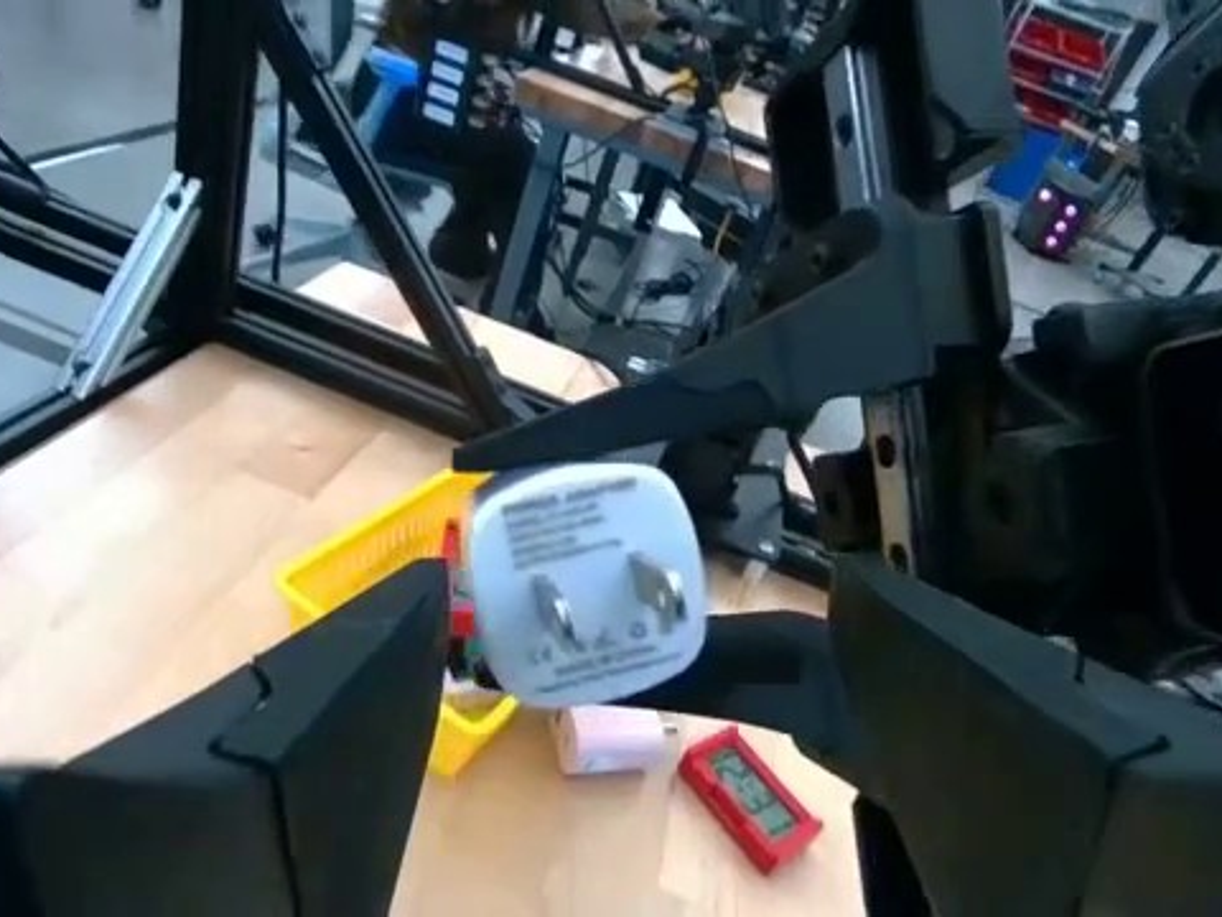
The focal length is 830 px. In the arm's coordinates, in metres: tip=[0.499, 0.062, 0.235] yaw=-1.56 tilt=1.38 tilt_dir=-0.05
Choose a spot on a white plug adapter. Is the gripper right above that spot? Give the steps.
White plug adapter: pixel (581, 587)
Where the gripper would land: (651, 593)
Offset right in the image ≈ -0.009 m
Offset up in the image ≈ 0.000 m
Image right, in the arm's axes = (cos(yaw), sin(yaw)) = (cos(-1.56), sin(-1.56)) = (0.011, -1.000)
Image up, in the arm's axes = (-sin(yaw), cos(yaw)) = (1.000, 0.011)
Move = offset right * image right + offset up * image up = -0.009 * (0.011, -1.000) + 0.000 * (1.000, 0.011) = (0.000, 0.009) m
Target = tip + move = (0.499, 0.062) + (0.000, 0.009) = (0.499, 0.071) m
Length of the move = sqrt(0.000^2 + 0.009^2) = 0.009 m
Lined up (within 0.02 m)? 0.009 < 0.02, so yes
